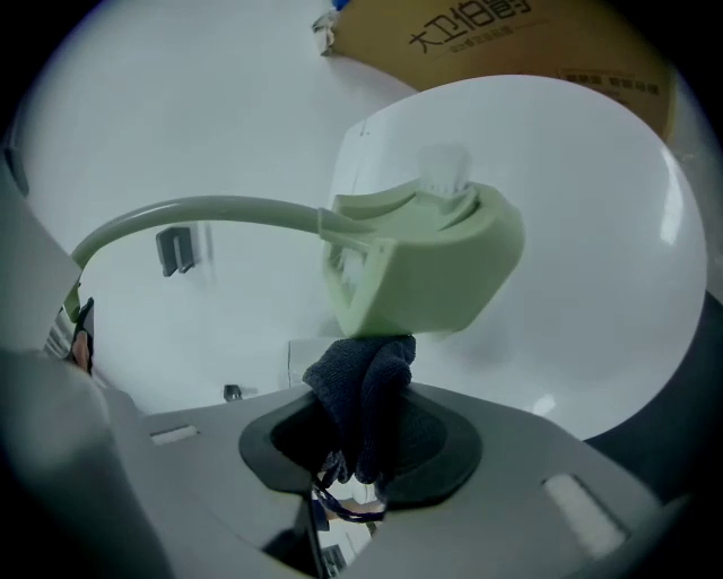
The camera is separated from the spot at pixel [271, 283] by 0.730m.
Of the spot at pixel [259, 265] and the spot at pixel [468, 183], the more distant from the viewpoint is the spot at pixel [259, 265].
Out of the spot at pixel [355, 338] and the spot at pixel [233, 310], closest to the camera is the spot at pixel [355, 338].
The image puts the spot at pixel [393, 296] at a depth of 0.091m.
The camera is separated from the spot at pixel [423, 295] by 0.098m.
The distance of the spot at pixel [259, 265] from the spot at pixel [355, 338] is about 0.722m.
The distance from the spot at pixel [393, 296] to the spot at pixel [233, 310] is 0.916m.
